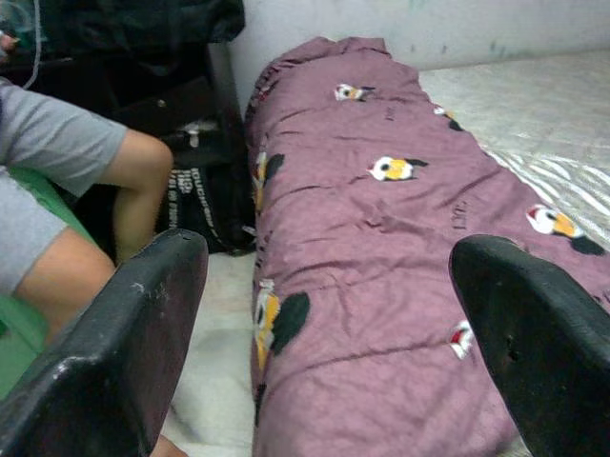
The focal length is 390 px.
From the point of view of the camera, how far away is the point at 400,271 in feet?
1.877

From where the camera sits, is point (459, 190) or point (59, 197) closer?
point (459, 190)

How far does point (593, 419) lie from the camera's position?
57mm

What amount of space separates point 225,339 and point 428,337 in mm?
662

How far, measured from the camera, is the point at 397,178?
795 mm

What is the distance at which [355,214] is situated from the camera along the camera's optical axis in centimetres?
70.3

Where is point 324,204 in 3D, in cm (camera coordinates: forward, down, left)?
(74.4, -4.6, -3.0)

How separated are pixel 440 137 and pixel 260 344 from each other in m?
0.628

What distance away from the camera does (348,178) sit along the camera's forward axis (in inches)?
32.22

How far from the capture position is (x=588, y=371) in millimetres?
57

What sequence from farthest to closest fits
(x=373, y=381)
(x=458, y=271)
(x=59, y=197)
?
(x=59, y=197), (x=373, y=381), (x=458, y=271)

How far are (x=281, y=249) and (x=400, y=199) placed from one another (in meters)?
0.243

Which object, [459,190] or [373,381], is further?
[459,190]

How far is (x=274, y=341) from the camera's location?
1.817 feet

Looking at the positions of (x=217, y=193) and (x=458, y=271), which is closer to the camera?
(x=458, y=271)

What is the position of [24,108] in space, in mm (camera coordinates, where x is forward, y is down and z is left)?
(743, -231, 545)

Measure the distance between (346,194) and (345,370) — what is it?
39.0 cm

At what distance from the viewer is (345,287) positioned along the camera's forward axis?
1.850 feet

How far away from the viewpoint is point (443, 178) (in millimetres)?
772

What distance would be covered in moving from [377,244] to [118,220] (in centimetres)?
66.5

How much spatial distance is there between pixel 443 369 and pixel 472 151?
0.585m

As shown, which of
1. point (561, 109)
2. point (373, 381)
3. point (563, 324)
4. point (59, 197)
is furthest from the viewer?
point (561, 109)

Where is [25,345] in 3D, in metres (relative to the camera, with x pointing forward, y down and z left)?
(0.745, 0.224, 0.544)
